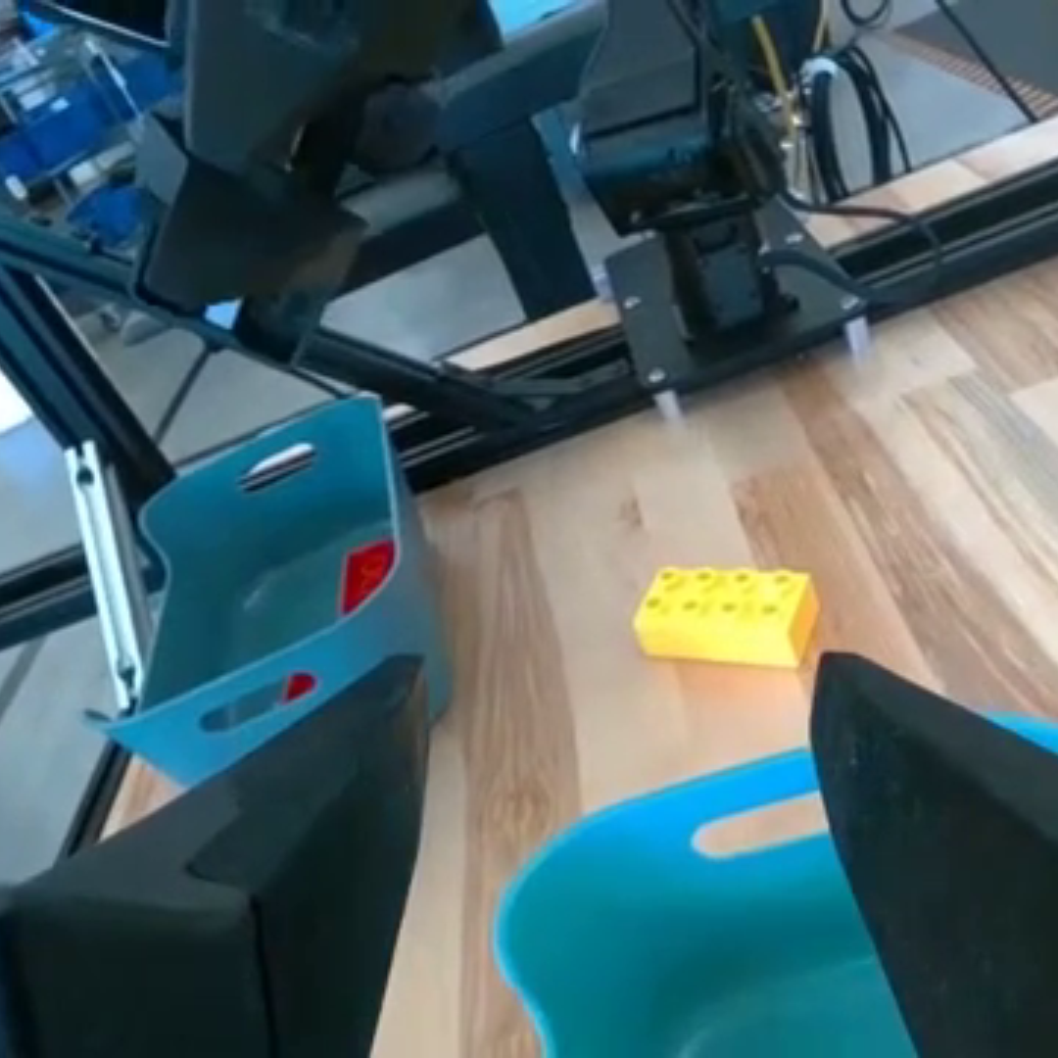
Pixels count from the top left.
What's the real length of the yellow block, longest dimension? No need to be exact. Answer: 68 mm end to end.
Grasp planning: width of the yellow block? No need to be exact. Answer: About 35 mm.
